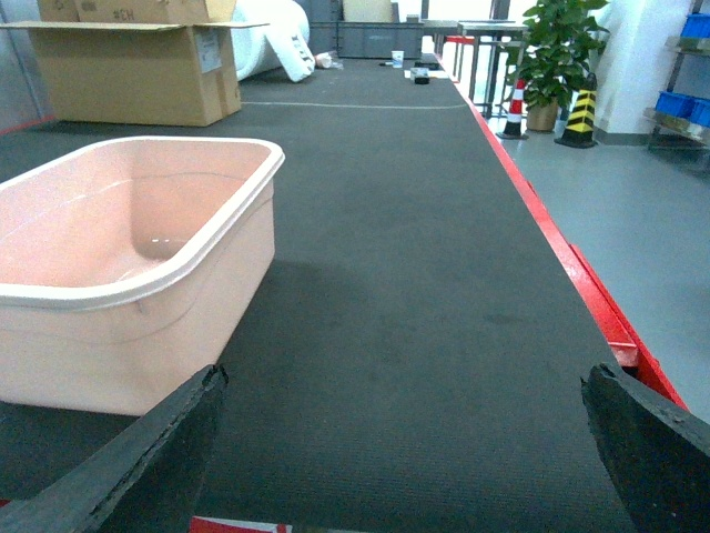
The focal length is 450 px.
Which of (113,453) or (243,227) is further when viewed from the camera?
(243,227)

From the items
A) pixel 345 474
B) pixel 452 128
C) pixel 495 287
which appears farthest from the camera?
pixel 452 128

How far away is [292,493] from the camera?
1.079ft

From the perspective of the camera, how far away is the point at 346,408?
0.38 metres

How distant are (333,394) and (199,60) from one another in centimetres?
109.9

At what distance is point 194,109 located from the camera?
120.9 centimetres

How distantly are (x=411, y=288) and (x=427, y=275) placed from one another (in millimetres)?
37

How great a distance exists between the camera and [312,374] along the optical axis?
0.41m

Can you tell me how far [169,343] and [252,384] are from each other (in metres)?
0.10

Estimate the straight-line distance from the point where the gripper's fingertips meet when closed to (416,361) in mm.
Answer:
335

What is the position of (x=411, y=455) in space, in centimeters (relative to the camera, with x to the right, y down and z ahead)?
(4.0, 14.2, 34.3)

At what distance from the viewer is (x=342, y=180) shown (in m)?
0.88

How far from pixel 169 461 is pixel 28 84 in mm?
1657

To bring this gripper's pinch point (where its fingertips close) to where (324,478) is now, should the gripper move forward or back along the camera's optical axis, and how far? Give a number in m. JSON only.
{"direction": "forward", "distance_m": 0.233}

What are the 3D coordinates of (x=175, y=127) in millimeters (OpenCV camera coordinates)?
(-512, -410, 1228)

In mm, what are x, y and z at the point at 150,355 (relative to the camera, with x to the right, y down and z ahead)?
(-148, 58, 312)

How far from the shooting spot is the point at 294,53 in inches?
76.54

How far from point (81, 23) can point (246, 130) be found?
0.45m

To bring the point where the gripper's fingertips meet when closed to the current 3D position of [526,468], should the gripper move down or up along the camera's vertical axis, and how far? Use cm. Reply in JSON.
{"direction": "down", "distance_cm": 12.5}

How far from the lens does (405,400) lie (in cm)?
38.6

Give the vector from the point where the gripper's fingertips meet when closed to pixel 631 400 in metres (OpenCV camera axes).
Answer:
(0.042, 0.001, -0.020)

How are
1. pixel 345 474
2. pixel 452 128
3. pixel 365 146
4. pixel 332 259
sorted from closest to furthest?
pixel 345 474, pixel 332 259, pixel 365 146, pixel 452 128

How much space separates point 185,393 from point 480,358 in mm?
381

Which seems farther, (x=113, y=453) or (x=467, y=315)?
(x=467, y=315)

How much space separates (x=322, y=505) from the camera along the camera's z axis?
1.062 feet

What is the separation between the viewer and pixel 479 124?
1283mm

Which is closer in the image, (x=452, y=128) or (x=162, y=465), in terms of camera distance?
(x=162, y=465)
